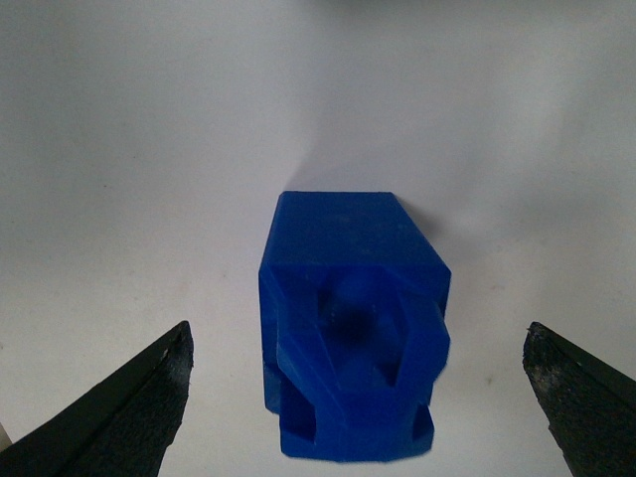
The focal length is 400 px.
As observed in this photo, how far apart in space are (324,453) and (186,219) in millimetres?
105

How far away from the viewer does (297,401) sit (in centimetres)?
8.6

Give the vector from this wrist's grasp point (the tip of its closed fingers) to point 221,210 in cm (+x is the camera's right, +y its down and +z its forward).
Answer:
(-4.6, -3.5, 5.4)

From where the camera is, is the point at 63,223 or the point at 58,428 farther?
the point at 63,223

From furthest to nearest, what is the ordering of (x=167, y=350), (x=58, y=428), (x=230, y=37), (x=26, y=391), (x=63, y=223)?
1. (x=26, y=391)
2. (x=63, y=223)
3. (x=230, y=37)
4. (x=167, y=350)
5. (x=58, y=428)

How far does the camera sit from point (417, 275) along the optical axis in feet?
0.30

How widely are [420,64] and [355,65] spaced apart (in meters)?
0.02

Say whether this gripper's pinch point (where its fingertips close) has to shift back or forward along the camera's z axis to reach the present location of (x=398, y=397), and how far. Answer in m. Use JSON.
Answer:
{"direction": "back", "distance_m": 0.023}

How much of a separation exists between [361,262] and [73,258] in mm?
127

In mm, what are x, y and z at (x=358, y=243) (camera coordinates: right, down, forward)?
(10, 0, 105)

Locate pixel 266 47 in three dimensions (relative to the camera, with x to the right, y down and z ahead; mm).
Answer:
(-18, -67, 134)

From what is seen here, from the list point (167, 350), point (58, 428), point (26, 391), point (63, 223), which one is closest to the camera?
point (58, 428)

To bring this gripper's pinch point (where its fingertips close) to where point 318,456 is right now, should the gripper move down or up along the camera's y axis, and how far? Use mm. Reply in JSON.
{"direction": "down", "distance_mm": 22}

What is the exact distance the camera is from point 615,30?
0.14 meters

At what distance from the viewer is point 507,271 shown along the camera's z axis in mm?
170

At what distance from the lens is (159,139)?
0.14 m

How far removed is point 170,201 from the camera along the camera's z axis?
0.15 m

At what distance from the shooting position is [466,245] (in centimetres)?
16.4

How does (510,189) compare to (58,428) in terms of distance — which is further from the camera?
(510,189)

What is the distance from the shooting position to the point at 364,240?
107 mm

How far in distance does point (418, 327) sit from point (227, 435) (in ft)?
0.52

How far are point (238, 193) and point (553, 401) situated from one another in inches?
4.66

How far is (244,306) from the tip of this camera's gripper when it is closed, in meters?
0.08

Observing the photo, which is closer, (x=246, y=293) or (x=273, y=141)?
(x=273, y=141)

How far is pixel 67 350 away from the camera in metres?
0.17

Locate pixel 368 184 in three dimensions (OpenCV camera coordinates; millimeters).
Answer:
(19, -23, 153)

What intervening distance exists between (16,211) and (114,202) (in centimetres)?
3.8
